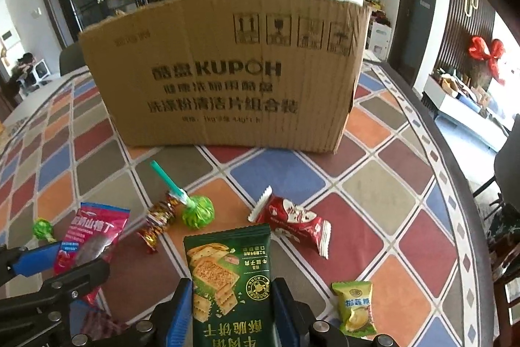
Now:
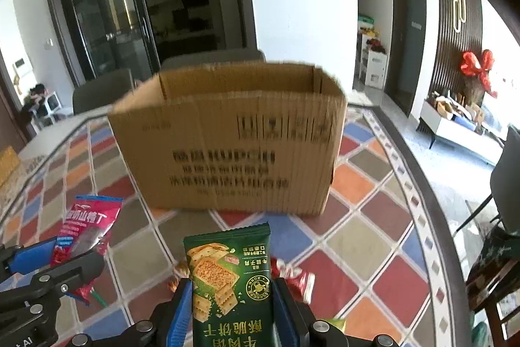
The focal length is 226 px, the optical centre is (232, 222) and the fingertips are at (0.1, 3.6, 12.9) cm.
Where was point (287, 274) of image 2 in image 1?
[297, 218]
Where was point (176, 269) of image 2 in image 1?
[151, 213]
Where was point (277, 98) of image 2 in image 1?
out of view
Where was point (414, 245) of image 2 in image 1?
[438, 201]
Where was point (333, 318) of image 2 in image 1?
[356, 279]
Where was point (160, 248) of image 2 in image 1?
[136, 192]
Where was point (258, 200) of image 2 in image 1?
[257, 129]
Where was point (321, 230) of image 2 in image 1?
[335, 172]
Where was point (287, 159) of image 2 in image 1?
[296, 72]
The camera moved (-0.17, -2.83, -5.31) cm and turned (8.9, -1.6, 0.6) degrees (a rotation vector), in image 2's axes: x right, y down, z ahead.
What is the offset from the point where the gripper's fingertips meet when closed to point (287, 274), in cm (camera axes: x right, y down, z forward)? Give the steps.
Same point in image 1: (297, 218)
Lens distortion: too large to triangulate
Depth ≈ 20.4 cm
Right of the camera ≈ 5.2 cm
Down from the camera ≈ 4.9 cm
From the fingertips = (right, down, depth) − fingertips = (5.2, 4.9, 20.4) − (0.1, 3.6, 12.9) = (5.1, 1.3, 7.5) cm
Between the fingers? no
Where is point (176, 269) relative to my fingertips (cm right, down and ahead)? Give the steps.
Same point in image 1: (151, 213)
Lens distortion: too large to triangulate
Depth ≈ 22.6 cm
Right of the camera = (x − centre x) × depth / focal length = (176 − 232) × 22.6 / 226 = -5.6 cm
Down from the camera = (y − centre y) × depth / focal length = (269 − 222) × 22.6 / 226 = 4.7 cm
From the fingertips = (right, down, depth) − fingertips = (-5.6, 4.7, 22.6) − (0.1, 3.6, 12.9) = (-5.7, 1.1, 9.7) cm
Between the fingers? no
